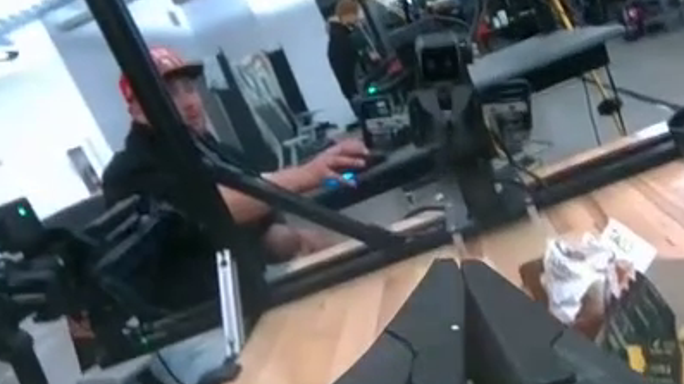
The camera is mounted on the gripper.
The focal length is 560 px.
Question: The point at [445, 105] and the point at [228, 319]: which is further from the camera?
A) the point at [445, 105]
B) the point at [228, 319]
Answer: B) the point at [228, 319]

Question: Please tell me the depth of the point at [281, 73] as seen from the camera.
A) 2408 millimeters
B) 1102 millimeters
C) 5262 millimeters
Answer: C) 5262 millimeters

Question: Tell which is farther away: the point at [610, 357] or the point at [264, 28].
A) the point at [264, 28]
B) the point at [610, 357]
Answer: A) the point at [264, 28]

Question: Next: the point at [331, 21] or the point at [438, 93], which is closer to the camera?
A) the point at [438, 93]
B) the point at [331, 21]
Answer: A) the point at [438, 93]

